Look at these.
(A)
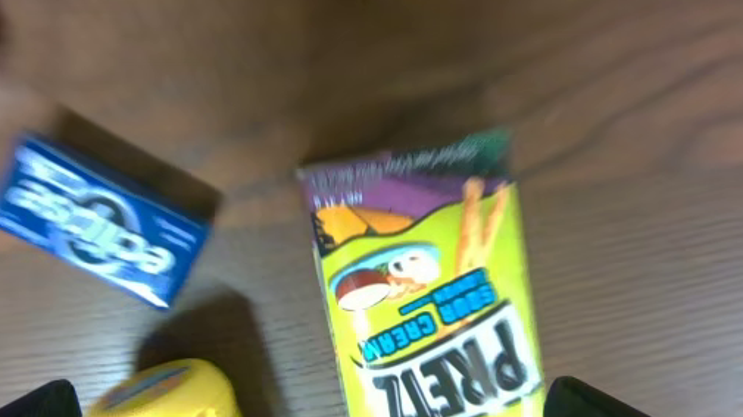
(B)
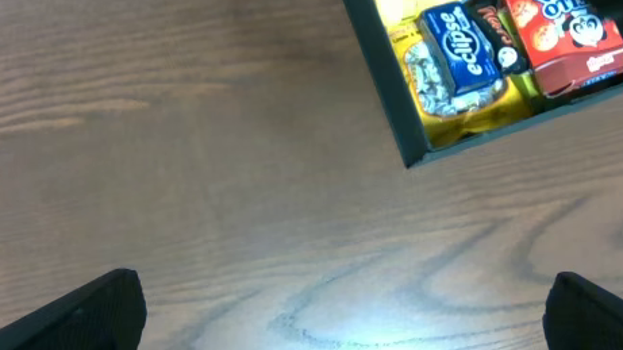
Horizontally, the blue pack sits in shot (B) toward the right.
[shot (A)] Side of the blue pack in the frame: left.
